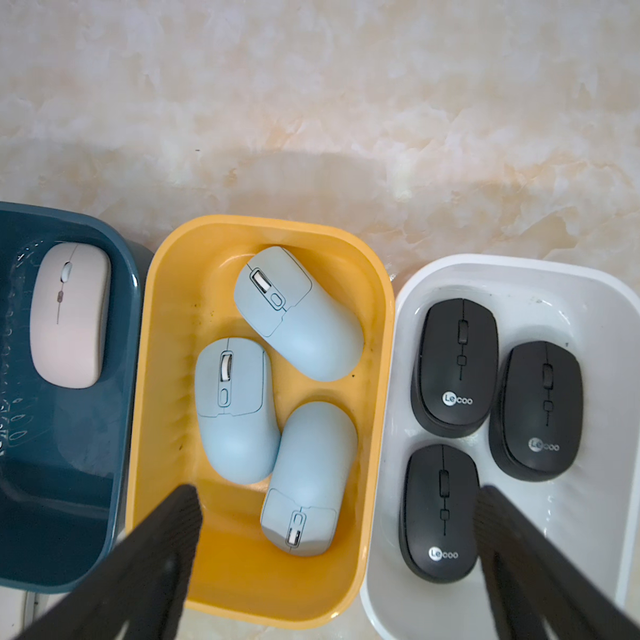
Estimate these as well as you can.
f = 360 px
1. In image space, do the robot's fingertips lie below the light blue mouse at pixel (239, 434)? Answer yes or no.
Yes.
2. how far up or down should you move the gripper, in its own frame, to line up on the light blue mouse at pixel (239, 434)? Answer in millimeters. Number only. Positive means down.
101
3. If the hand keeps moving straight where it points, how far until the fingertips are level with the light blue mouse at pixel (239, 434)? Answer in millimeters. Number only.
130
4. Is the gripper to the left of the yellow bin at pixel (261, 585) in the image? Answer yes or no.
No.
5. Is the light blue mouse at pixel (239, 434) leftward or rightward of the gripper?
left
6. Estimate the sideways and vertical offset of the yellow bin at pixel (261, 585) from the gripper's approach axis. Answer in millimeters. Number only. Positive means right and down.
(-56, 189)
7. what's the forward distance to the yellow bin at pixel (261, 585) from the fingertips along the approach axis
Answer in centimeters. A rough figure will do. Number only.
8
